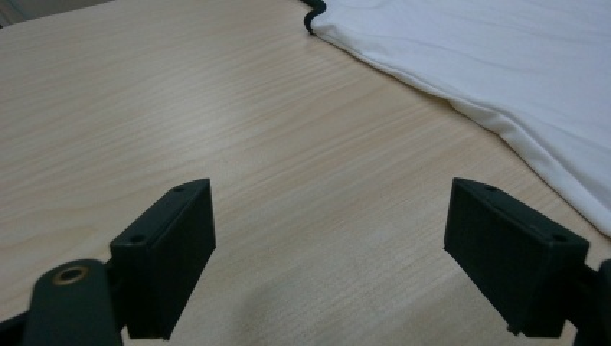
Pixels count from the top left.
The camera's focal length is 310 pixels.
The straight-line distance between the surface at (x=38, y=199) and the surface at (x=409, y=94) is 22 centimetres.
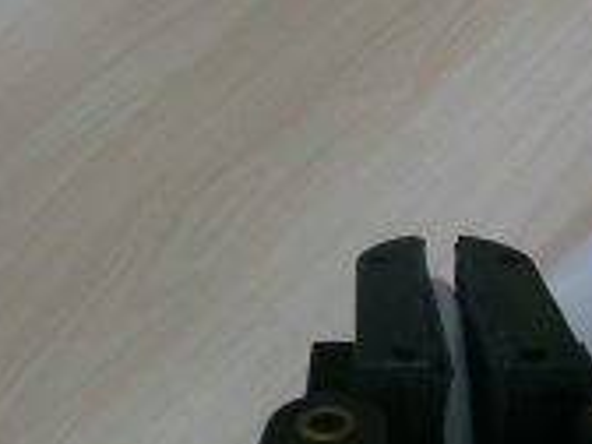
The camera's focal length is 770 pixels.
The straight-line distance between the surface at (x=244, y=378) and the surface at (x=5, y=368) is 8 centimetres.
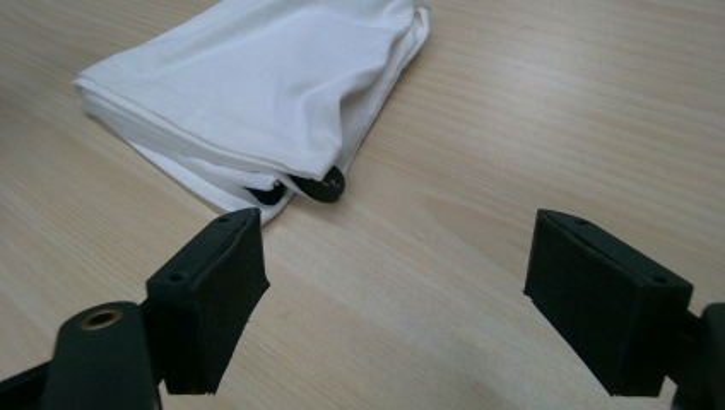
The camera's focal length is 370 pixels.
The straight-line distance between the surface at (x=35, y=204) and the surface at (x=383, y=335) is 21 centimetres.
